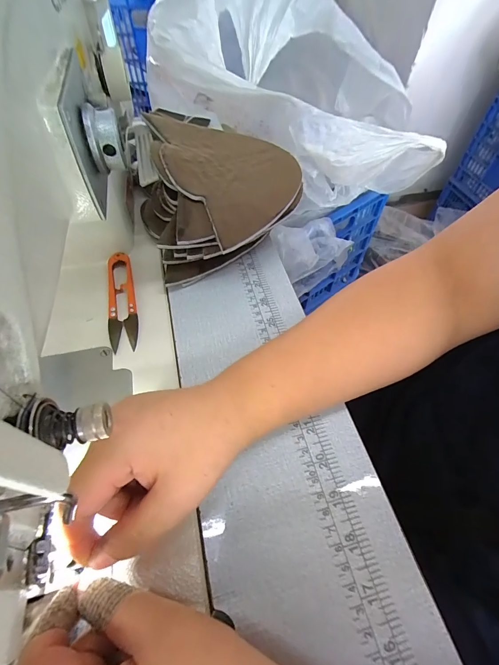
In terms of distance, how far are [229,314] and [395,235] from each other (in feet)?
3.700

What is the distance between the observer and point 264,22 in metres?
0.590

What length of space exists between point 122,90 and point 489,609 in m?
0.596

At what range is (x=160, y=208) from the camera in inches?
13.53

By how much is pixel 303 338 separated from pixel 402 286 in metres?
0.084

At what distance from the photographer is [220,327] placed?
0.287 m

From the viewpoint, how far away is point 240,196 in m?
0.308

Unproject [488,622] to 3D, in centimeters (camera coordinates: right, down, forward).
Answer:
(22.8, 27.6, 29.6)

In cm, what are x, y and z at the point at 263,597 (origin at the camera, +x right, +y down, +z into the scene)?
(0.8, 15.4, 18.1)

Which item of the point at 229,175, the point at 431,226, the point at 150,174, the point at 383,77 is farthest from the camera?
the point at 431,226

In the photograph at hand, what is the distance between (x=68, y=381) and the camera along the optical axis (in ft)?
1.226

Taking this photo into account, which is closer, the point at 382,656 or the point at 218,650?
the point at 218,650

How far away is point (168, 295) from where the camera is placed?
30.9cm

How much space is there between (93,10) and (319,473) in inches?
16.83

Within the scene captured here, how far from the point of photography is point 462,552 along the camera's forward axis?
0.992 feet

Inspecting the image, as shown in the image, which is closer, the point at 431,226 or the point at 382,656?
the point at 382,656

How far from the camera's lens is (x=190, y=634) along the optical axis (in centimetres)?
13.6

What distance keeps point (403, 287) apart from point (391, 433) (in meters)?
0.173

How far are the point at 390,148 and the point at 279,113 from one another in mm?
191

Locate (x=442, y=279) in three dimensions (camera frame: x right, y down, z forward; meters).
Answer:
(0.140, -0.039, 0.225)

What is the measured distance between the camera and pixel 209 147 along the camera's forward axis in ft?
1.152

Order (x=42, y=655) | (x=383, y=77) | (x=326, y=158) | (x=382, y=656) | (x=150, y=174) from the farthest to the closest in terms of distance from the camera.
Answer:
(x=383, y=77), (x=326, y=158), (x=150, y=174), (x=382, y=656), (x=42, y=655)

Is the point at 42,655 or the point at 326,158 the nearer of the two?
the point at 42,655
